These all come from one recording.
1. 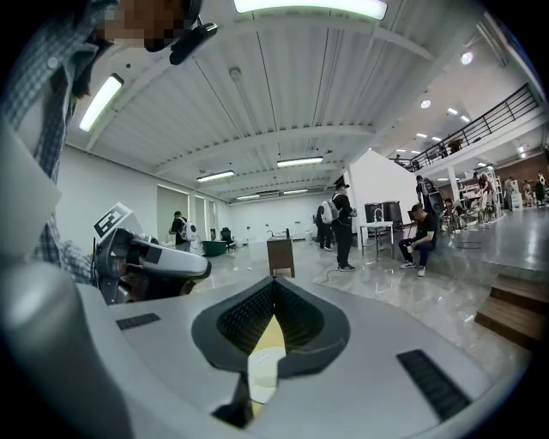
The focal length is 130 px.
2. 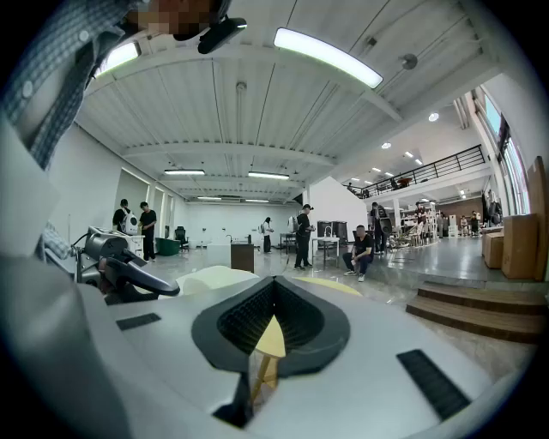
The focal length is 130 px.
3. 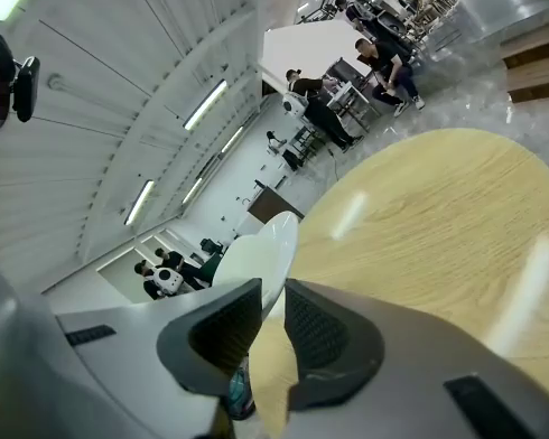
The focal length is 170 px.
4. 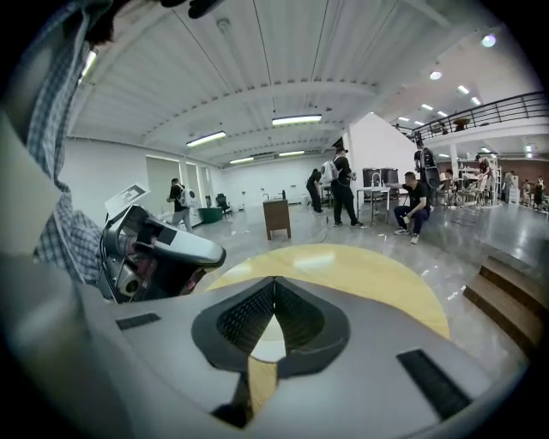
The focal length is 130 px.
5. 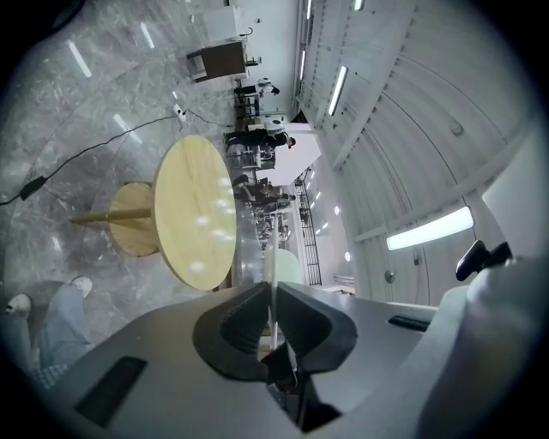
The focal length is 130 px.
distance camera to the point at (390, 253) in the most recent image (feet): 5.3
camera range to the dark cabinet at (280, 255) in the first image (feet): 7.5
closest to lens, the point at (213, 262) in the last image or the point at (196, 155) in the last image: point at (196, 155) in the last image
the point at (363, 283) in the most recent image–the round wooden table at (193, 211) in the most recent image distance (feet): 9.8
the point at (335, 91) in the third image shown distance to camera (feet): 7.8
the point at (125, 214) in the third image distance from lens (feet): 10.5
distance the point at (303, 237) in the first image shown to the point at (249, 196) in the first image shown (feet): 8.6
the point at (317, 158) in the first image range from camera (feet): 9.8
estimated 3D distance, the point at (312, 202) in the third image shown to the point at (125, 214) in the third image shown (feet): 13.5
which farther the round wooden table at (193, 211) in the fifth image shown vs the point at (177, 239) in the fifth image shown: round wooden table at (193, 211) in the fifth image shown
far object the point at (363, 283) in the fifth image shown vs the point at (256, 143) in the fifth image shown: point at (256, 143) in the fifth image shown
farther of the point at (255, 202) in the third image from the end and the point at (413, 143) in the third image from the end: point at (255, 202) in the third image from the end
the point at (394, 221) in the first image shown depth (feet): 10.7
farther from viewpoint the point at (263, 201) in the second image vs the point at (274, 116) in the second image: point at (263, 201) in the second image
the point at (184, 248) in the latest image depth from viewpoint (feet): 1.0
